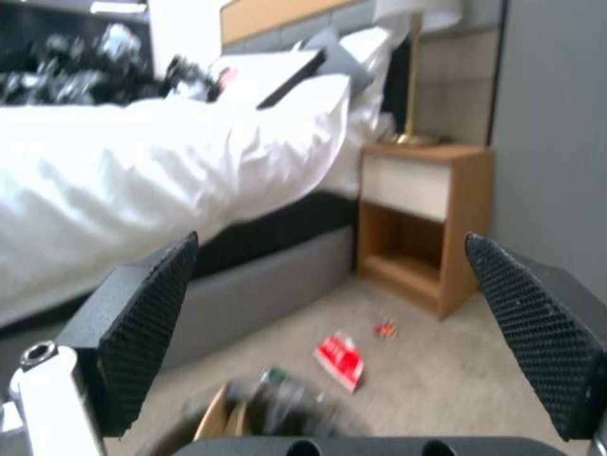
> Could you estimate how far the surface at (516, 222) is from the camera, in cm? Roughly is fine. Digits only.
118
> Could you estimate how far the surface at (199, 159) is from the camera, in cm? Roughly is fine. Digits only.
80
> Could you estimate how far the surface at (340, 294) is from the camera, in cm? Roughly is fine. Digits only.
127
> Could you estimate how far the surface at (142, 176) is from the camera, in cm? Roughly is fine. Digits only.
72
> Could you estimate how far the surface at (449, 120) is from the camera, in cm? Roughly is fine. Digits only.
130
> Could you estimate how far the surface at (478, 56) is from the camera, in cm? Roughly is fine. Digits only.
117
